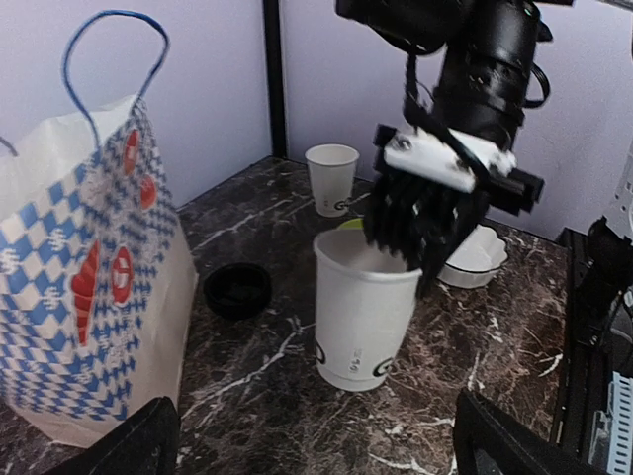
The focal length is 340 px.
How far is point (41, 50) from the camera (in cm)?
34.4
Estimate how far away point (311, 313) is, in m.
0.433
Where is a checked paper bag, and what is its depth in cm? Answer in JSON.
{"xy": [78, 297], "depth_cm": 17.7}
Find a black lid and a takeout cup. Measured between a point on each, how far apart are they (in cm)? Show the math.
Black lid: pixel (236, 290), depth: about 44.5 cm
Takeout cup: pixel (365, 317), depth: about 21.9 cm
Difference in the image plane: about 13.4 cm
Depth difference = 44.5 - 21.9 = 22.6 cm
Straight-line distance = sqrt(difference in the image plane^2 + depth difference^2) = sqrt(13.4^2 + 22.6^2) = 26.3 cm
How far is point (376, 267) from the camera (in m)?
0.270
